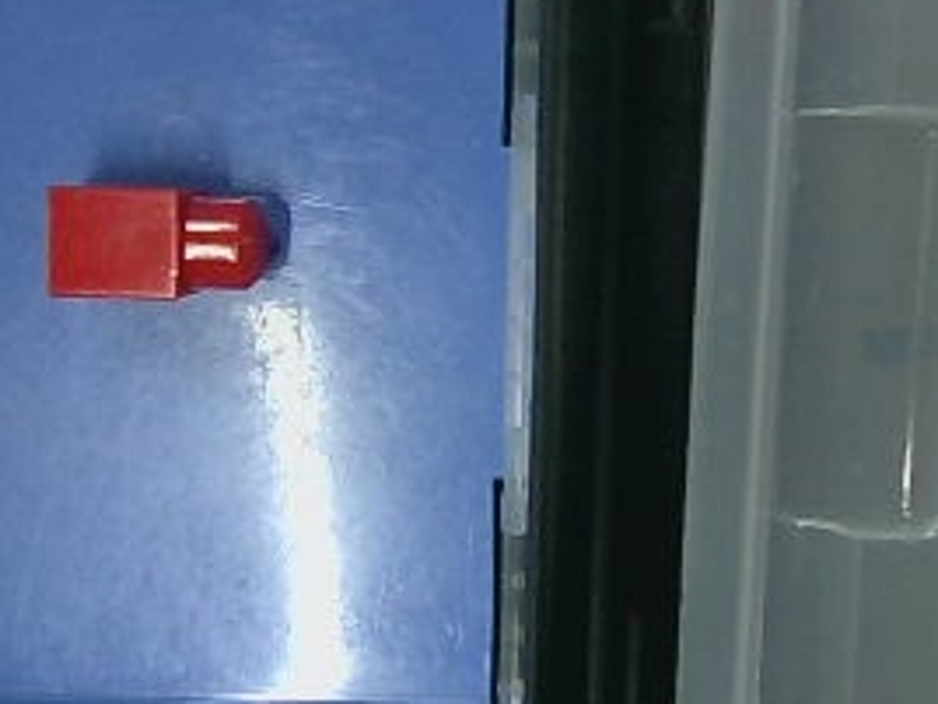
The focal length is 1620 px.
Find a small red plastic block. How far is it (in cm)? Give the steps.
Position in the image: (120, 239)
Endpoints: (50, 243), (271, 243)
Span in pixels = 271 − 50 = 221 px
True span ≈ 5.9 cm
Distance = focal length × true span / span in pixels = 1620 × 5.9 / 221 = 43.2 cm
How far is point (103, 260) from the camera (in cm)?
44.9
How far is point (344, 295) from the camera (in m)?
0.485
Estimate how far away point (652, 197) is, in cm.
31.7
